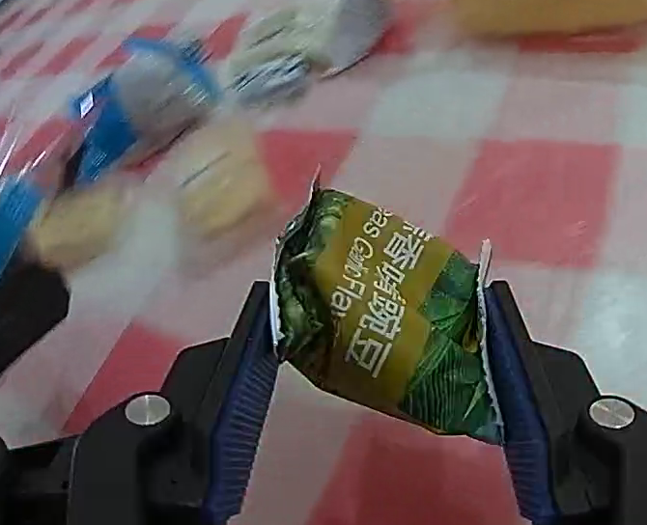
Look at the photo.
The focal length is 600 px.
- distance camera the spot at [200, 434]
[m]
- The estimated depth of the spot at [200, 434] from the camera is 0.080 m.
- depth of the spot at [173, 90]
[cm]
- From the viewpoint of this photo, the spot at [173, 90] is 29.5 cm away.
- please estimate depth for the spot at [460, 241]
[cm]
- The z-distance from the camera to the spot at [460, 241] is 19.7 cm.
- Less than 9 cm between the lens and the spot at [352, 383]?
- No
